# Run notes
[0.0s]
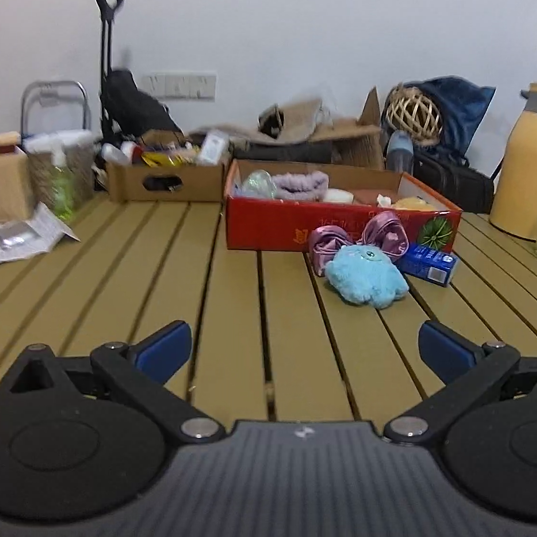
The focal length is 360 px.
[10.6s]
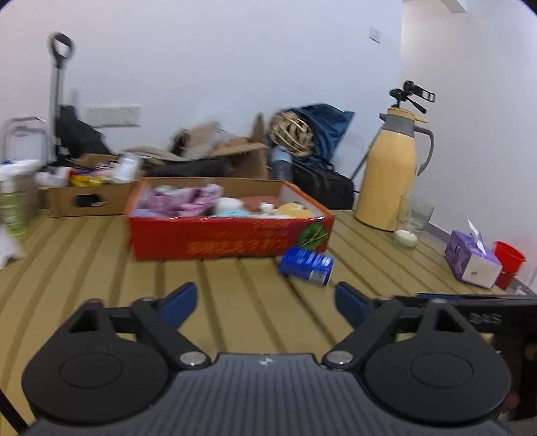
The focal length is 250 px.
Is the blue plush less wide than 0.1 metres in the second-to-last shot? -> yes
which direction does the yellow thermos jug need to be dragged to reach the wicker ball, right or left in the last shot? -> left
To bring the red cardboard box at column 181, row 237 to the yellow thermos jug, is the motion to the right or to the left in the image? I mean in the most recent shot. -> right
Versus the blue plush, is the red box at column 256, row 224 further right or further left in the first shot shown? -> left
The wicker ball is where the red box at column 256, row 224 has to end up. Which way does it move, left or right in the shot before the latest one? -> right
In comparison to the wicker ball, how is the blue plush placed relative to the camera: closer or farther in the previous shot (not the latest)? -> closer
